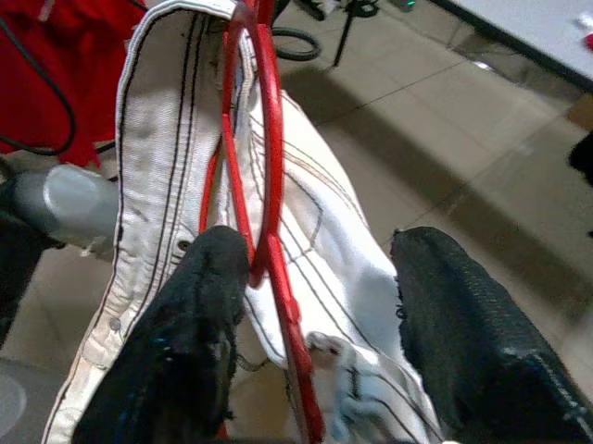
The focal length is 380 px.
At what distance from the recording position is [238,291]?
0.267 ft

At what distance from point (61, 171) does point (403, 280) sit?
1.457 feet

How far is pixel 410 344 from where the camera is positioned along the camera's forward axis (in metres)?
0.082

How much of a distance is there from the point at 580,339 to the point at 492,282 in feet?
4.122

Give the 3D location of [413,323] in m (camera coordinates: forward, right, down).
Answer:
(0.081, 0.026, 0.023)

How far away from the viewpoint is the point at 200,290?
0.230 ft

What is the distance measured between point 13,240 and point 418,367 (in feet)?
1.381

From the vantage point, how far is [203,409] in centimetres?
6.7

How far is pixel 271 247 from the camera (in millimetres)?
102

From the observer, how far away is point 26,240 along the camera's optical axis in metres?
0.387

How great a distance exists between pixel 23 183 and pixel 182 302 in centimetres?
44.2

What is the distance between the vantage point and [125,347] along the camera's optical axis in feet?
0.213

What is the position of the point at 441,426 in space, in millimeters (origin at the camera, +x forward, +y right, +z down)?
(72, 29, 41)

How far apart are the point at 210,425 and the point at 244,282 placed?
0.031 metres

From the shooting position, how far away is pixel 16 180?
1.358 feet

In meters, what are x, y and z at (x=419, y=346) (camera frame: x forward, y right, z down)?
(0.078, 0.026, 0.027)

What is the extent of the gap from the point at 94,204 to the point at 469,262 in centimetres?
43.7

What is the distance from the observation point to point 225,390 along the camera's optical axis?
0.072 metres
